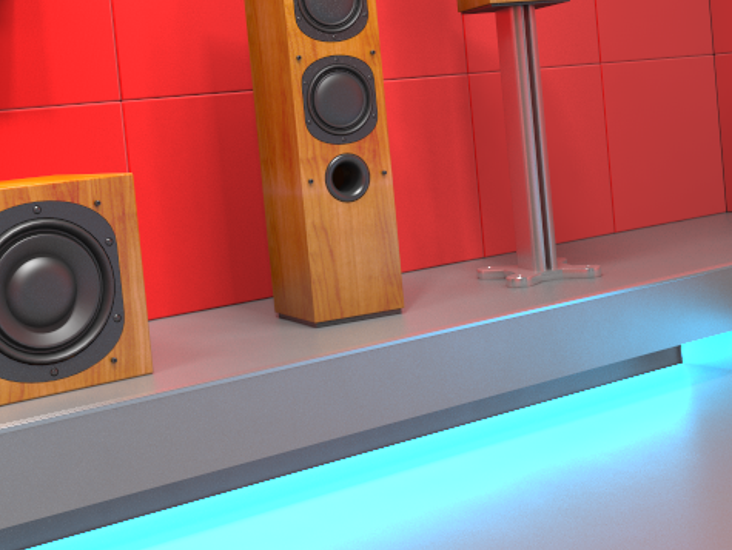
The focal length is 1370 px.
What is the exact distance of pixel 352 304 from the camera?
9.28ft

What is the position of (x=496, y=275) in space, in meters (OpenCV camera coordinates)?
(0.31, 0.00, 3.26)

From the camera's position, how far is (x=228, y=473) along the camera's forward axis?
8.56 feet

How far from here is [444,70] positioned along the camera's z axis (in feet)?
11.8

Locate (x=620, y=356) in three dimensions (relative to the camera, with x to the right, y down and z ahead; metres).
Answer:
(0.54, 0.17, 2.90)

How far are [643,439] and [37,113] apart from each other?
1.45m

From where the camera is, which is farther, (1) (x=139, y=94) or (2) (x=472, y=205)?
(2) (x=472, y=205)

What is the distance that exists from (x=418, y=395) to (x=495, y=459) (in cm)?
19

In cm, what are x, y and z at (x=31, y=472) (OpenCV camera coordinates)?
(-51, 30, 219)

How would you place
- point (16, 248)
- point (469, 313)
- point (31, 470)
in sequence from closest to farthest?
point (31, 470) < point (16, 248) < point (469, 313)

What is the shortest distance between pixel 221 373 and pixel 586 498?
0.66 m

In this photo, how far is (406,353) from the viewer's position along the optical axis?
2.58 metres

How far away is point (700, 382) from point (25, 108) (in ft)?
5.26

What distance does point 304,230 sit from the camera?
2.78 metres

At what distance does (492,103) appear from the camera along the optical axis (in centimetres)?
369

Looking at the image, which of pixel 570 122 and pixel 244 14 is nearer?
pixel 244 14

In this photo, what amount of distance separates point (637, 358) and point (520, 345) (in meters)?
0.58

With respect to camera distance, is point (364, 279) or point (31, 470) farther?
point (364, 279)

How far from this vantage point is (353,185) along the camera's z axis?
284cm

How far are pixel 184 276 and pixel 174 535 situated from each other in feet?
3.06

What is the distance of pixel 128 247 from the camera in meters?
2.45

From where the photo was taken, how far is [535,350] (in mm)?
2766

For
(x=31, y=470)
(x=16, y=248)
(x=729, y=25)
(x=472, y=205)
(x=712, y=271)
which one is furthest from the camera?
(x=729, y=25)
